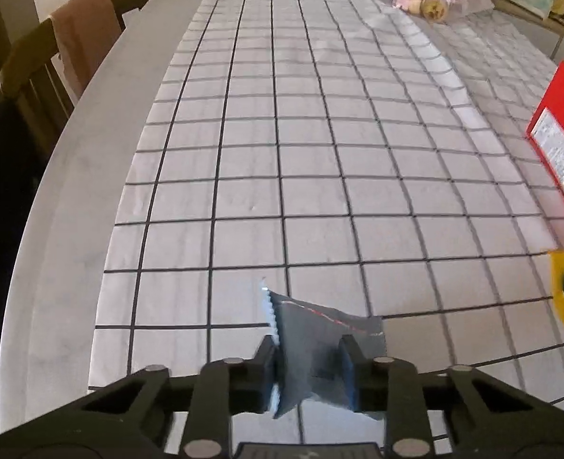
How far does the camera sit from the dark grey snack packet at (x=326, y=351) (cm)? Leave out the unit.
14

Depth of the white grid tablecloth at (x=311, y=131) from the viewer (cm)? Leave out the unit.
30

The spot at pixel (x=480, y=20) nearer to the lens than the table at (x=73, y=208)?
No.

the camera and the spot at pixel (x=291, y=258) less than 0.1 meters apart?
No.

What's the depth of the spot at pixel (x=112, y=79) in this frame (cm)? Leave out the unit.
36

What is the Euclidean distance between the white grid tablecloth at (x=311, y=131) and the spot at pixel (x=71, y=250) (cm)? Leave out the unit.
21

